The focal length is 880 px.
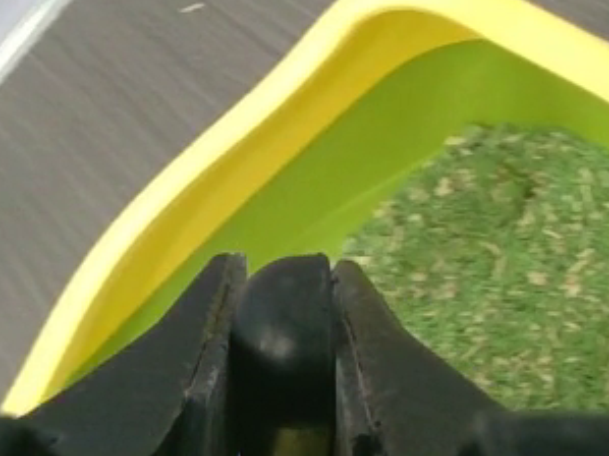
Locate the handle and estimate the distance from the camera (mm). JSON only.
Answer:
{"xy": [284, 322], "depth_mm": 108}

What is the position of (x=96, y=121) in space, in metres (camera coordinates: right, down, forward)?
(-0.123, -0.063, 0.517)

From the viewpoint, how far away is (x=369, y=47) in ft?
0.95

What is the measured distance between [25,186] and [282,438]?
1.470 feet

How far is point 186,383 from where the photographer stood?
0.09 m

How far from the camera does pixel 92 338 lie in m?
0.32

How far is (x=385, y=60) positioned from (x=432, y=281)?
0.10 metres

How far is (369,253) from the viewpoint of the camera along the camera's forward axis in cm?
38.3

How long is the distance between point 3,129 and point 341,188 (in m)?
0.28

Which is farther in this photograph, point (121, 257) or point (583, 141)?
point (583, 141)

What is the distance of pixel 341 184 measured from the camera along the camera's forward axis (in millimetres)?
371

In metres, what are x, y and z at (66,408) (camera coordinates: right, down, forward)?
(-0.023, 0.017, 0.085)

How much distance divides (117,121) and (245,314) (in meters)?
0.42

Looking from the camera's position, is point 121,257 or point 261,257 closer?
point 121,257

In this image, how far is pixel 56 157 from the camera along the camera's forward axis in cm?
52.2

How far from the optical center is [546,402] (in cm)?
32.9

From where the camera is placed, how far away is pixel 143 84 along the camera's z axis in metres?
0.51
